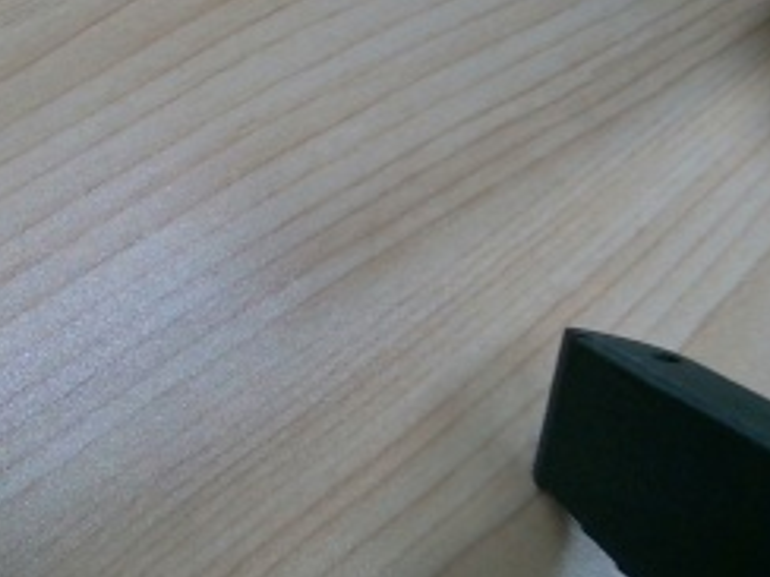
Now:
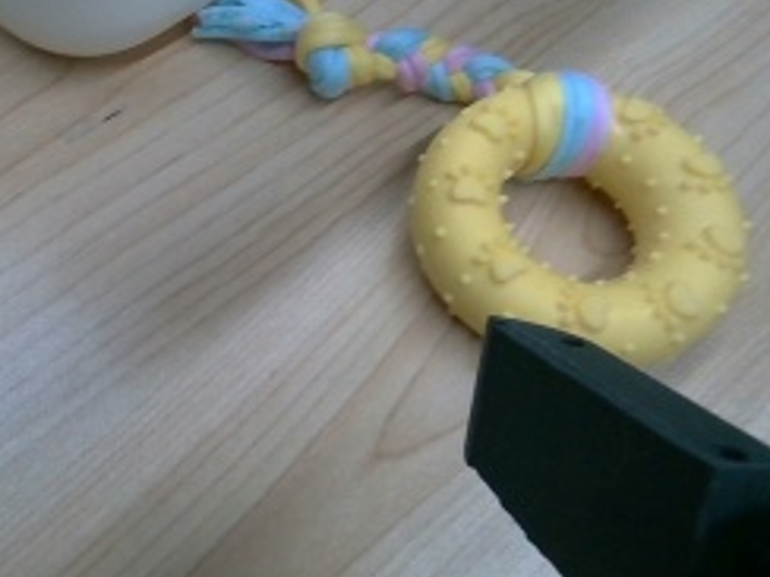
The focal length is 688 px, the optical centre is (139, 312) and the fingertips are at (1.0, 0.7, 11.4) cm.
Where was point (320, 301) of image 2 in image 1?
[692, 150]
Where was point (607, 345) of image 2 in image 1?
out of view
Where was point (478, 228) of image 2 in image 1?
out of view
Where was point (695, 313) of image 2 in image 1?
out of view
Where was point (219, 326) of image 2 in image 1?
[555, 172]
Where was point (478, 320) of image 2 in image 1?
out of view
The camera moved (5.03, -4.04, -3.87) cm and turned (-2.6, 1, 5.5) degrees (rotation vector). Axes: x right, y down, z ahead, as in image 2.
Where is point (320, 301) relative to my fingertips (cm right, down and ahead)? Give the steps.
Same point in image 1: (692, 150)
Lens distortion: small
With the camera's turn undone = (692, 150) rotated by (2.6, -1, -5.5) degrees = (660, 67)
Shift in x = 660 - 320 = 340 px
Pixels from centre = 660 - 139 = 521 px
Depth = (focal length * move right - pixels from centre * move ahead) / shift = (688 * 5.03 - 521 * (-3.87)) / 340 = (3460.64 - (-2016.27)) / 340 = 5476.91 / 340 = 16.1 cm
Right of the camera = (x - centre x) * depth / focal length = (320 - 139) * 16.1 / 688 = 4.2 cm
Down from the camera = (y - centre y) * depth / focal length = (301 - 312) * 16.1 / 688 = -0.3 cm
From the fingertips = (right, down, depth) - fingertips = (4.2, -0.3, 16.1) - (1.0, 0.7, 11.4) = (3.2, -1.0, 4.7) cm
Between the fingers? no
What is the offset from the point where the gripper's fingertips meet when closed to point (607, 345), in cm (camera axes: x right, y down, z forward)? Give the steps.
Same point in image 1: out of view, so can't triangulate
Depth by eye ≈ 13.8 cm
Right of the camera = (x - centre x) * depth / focal length = (607 - 139) * 13.8 / 688 = 9.4 cm
Down from the camera = (y - centre y) * depth / focal length = (345 - 312) * 13.8 / 688 = 0.7 cm
From the fingertips = (right, down, depth) - fingertips = (9.4, 0.7, 13.8) - (1.0, 0.7, 11.4) = (8.4, 0.0, 2.4) cm
Between the fingers? no
